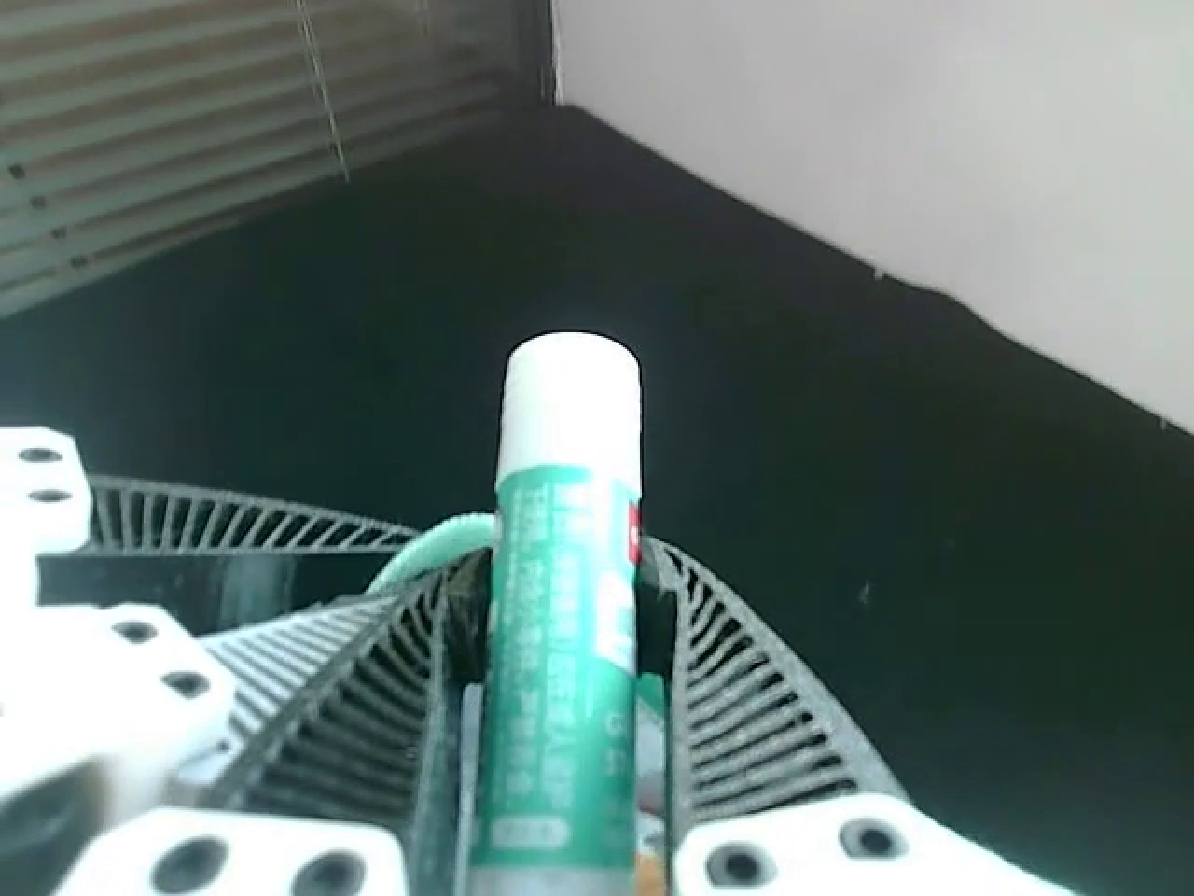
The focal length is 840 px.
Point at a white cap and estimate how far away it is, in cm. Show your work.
Position in the image: (573, 392)
Opposite edges: (503, 406), (641, 415)
Size in the image = sqrt((641 - 503)**2 + (415 - 406)**2) = 138 px
True size ~ 2.2 cm
Distance from the camera = focal length * true size / size in the image = 840 * 2.2 / 138 = 13.4 cm
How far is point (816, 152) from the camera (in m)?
0.588
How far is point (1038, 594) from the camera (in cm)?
39.3
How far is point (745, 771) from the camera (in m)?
0.087
